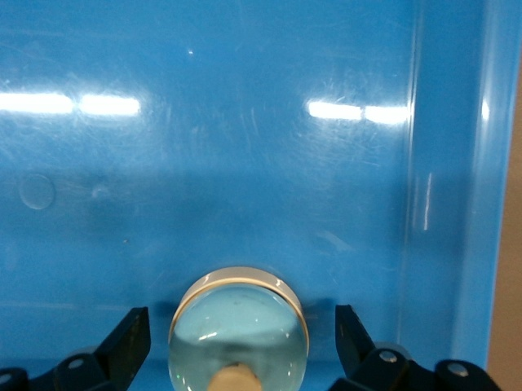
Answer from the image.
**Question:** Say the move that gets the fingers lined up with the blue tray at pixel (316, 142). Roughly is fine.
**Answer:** Roughly 0.03 m right and 0.09 m up.

